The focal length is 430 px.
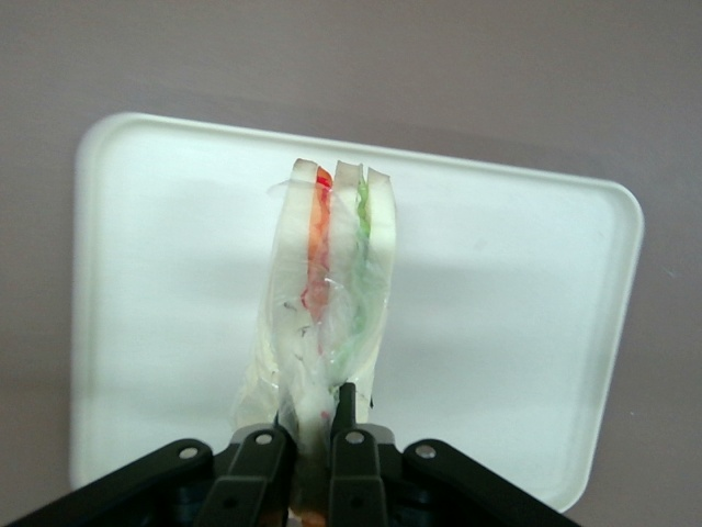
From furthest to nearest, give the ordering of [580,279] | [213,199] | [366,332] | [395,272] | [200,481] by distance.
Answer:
[580,279] > [395,272] > [213,199] > [366,332] > [200,481]

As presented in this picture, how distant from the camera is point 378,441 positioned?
12.2cm

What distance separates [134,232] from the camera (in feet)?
0.878

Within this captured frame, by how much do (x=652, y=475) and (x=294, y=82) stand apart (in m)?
0.426

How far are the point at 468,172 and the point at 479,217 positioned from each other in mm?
33

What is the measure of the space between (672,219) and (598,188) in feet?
0.232

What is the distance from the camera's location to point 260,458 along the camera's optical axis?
4.27 inches

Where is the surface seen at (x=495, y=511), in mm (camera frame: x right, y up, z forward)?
(30, -51, 88)

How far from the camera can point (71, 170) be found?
0.261 metres

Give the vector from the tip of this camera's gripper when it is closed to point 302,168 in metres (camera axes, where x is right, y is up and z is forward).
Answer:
(-0.009, 0.094, 0.011)

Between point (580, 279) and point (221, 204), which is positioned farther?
point (580, 279)

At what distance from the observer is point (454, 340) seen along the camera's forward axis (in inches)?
12.35

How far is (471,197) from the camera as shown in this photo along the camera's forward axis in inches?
11.80

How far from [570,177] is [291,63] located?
0.212m

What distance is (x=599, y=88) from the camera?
0.994 feet

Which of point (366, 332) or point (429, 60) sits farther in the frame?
point (429, 60)

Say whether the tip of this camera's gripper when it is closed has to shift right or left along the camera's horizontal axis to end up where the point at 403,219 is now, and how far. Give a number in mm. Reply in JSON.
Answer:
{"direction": "right", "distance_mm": 46}

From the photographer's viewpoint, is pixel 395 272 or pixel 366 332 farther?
pixel 395 272

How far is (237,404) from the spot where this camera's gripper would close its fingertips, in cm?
15.2

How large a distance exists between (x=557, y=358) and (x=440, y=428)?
107 millimetres

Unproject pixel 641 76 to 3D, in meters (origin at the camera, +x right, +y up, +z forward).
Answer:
(0.208, 0.140, 0.306)

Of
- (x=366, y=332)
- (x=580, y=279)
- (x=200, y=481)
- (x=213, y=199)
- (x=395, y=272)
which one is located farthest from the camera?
(x=580, y=279)

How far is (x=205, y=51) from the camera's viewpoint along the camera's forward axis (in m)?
0.261

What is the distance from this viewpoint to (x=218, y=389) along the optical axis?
29.2cm

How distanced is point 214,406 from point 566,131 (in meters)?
0.316

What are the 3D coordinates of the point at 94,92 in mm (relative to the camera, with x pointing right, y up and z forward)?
(-157, 107, 256)

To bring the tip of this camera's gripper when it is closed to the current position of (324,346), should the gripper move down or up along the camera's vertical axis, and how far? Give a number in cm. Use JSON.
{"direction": "up", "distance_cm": 2.7}
